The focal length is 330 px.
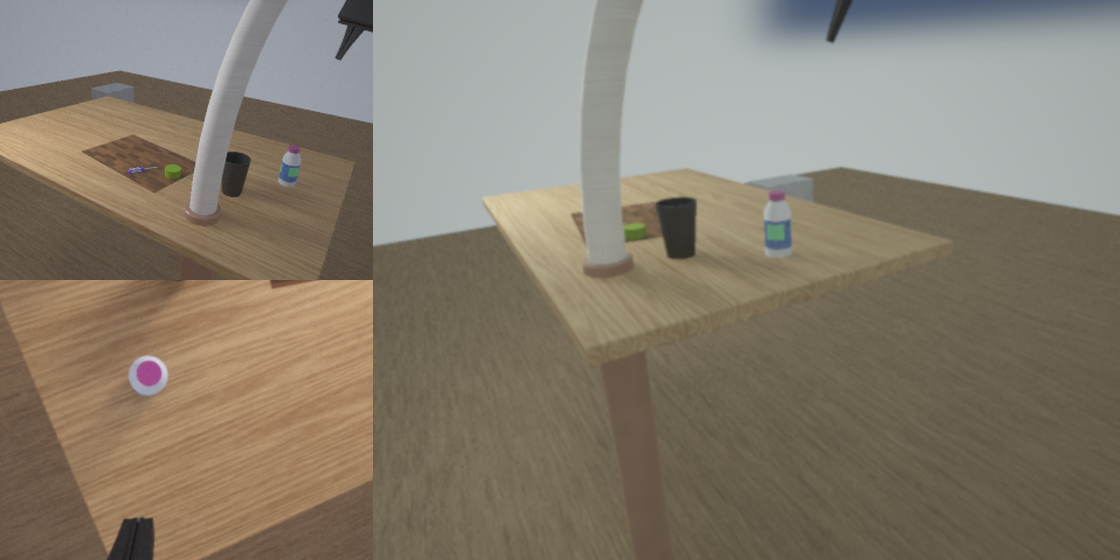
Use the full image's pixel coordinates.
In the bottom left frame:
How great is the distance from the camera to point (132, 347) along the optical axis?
0.495m

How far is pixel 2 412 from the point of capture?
53.46 inches

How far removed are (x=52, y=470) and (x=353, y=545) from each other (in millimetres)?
1461

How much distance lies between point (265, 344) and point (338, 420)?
0.178m

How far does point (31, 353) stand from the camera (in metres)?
0.476

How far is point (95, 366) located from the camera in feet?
1.604

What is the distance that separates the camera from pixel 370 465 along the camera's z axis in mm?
562

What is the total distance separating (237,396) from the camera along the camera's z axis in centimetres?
52.2

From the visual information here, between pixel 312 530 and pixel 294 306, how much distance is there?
134.5cm

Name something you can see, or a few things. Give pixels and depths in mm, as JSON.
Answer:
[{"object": "bottle", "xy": [147, 376], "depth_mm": 388}]

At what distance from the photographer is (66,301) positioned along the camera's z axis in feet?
1.570

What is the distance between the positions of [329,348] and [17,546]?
1427 mm

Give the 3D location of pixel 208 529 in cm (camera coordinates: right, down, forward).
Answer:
(3.6, 17.4, 52.7)

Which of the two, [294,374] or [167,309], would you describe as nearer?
[167,309]

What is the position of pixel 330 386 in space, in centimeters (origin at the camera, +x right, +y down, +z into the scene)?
(24.0, -5.6, 54.4)

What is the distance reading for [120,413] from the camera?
0.498 metres
